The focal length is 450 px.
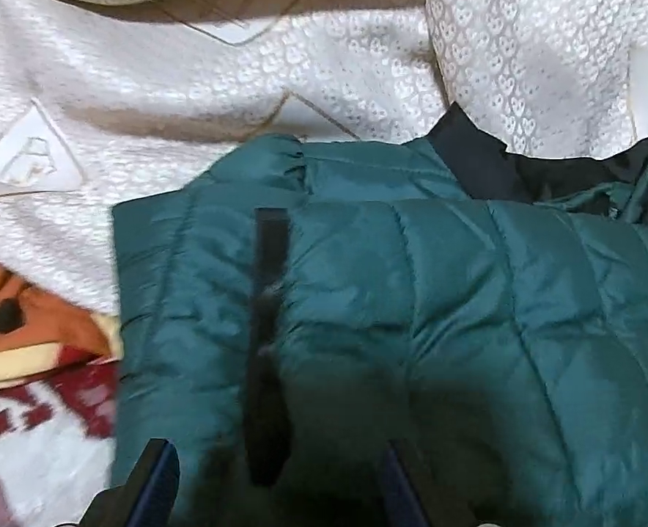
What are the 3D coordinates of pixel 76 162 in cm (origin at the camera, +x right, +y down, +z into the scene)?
(-18.1, -8.2, 29.6)

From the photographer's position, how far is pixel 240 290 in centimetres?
18.5

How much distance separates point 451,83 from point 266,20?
141 mm

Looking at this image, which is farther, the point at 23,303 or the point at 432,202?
the point at 23,303

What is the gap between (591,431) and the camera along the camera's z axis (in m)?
0.125

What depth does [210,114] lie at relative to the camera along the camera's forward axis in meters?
0.250

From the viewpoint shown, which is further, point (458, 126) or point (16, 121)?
point (16, 121)

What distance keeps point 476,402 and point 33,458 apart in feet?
0.693

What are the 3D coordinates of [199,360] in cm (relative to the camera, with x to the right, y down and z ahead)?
(-4.8, 3.7, 16.6)

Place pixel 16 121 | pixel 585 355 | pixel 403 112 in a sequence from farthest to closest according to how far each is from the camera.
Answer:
pixel 16 121 → pixel 403 112 → pixel 585 355

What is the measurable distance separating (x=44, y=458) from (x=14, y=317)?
9.2 cm

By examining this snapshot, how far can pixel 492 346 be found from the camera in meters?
0.150

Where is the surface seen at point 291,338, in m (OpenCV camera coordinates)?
(-0.010, 0.024, 0.144)

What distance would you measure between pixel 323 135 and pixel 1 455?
25.9cm

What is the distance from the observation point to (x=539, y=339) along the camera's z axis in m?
0.153

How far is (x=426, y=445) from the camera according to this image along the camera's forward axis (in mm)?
128

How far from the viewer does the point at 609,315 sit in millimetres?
160

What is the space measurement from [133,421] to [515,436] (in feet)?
0.449

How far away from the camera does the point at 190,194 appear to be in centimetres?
21.4

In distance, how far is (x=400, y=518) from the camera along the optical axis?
89 millimetres

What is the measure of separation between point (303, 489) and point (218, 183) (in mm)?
161

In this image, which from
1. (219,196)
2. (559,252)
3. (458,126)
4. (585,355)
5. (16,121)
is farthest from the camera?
(16,121)

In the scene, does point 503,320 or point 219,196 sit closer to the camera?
point 503,320
